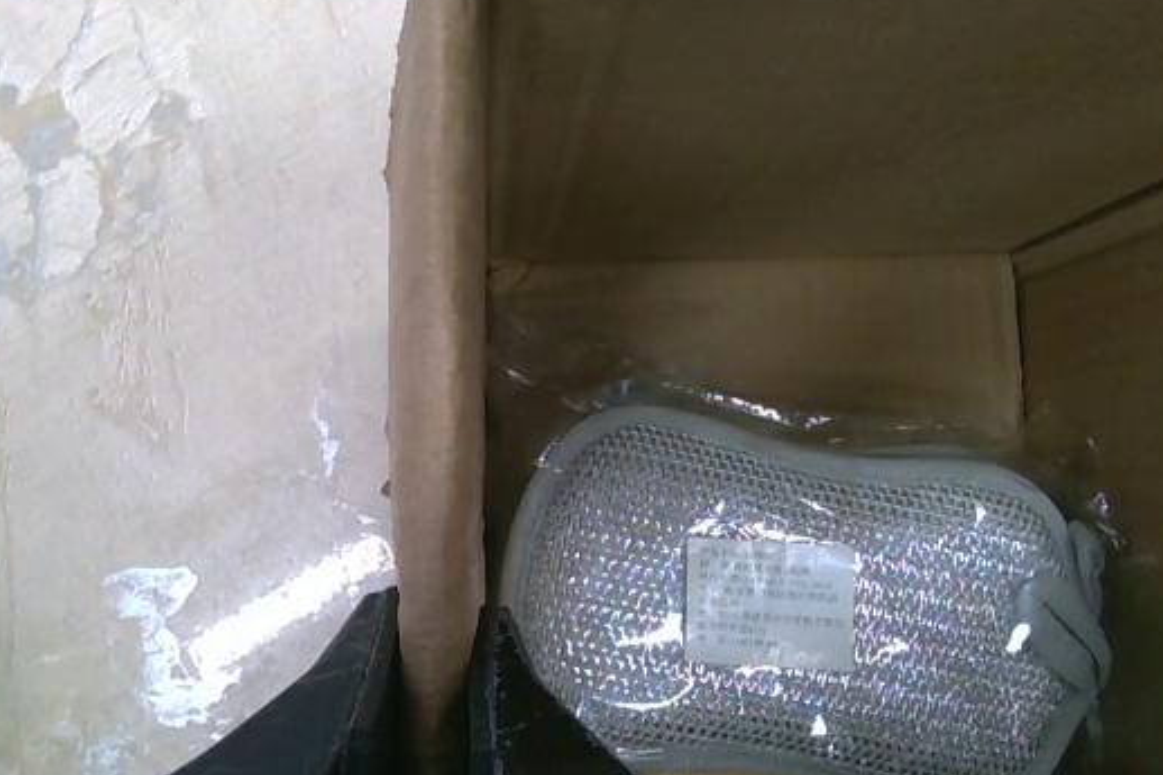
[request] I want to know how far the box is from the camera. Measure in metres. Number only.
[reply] 0.206
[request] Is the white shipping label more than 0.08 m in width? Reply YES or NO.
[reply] NO.
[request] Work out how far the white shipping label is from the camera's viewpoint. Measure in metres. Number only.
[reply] 0.212
